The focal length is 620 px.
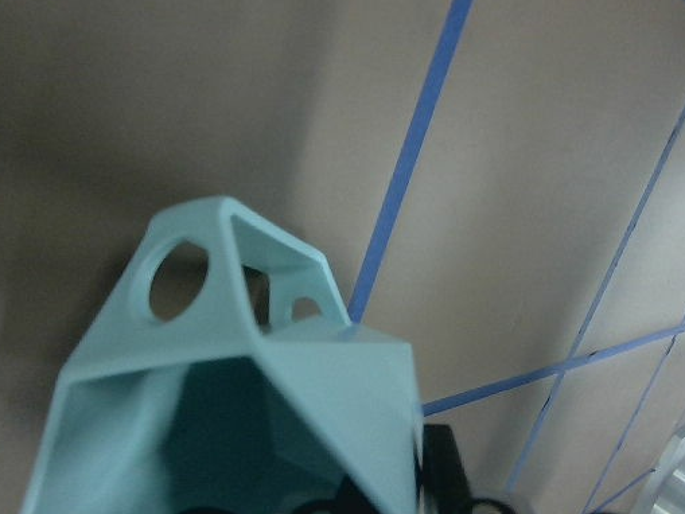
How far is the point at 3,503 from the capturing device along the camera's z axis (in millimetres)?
184

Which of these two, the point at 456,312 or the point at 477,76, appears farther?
the point at 456,312

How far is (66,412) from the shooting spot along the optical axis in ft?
0.471

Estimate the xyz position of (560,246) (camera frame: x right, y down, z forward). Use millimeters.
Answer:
(123, -6, 350)

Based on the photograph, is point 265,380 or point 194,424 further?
point 265,380

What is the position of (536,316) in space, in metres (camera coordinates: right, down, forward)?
(0.115, 0.036, 0.370)

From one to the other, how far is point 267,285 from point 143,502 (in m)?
0.078

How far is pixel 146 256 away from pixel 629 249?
0.360 m

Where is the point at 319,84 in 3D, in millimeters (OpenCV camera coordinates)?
(-7, -52, 187)

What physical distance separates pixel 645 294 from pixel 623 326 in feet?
0.101

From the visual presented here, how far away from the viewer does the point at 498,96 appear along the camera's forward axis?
24.8 centimetres

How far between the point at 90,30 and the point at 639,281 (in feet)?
1.436

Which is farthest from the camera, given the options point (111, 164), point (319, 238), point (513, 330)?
point (513, 330)

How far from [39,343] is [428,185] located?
14.7 cm

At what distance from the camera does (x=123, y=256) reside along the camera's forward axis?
171 millimetres

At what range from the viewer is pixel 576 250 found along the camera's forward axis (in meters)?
0.366

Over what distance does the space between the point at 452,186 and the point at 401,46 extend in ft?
0.237

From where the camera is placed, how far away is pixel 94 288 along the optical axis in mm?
170

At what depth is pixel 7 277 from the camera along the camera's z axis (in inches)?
6.03

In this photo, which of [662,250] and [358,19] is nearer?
[358,19]

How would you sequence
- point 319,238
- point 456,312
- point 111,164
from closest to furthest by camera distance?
point 111,164 → point 319,238 → point 456,312

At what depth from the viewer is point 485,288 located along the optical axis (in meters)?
0.314

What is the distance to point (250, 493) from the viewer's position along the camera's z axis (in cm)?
20.4
